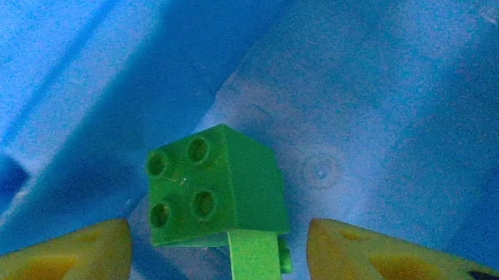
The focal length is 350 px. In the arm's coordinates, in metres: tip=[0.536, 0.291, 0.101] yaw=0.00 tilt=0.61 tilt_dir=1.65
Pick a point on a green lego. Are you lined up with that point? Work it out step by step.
Green lego: pixel (212, 197)
Going straight down, the gripper lands at: (219, 232)
Offset right in the image ≈ -0.002 m
Offset up in the image ≈ 0.010 m
Image right, in the arm's axes = (cos(yaw), sin(yaw)) = (cos(0.00), sin(0.00)) = (1.000, 0.000)
Image up, in the arm's axes = (-sin(yaw), cos(yaw)) = (0.000, 1.000)
Move = offset right × image right + offset up × image up = -0.002 × (1.000, 0.000) + 0.010 × (0.000, 1.000) = (-0.002, 0.010) m
Target = tip + move = (0.536, 0.291) + (-0.002, 0.010) = (0.534, 0.301) m
Distance to move = √((-0.002)² + 0.010²) = 0.010 m
Lined up (within 0.02 m)? 0.010 < 0.02, so yes
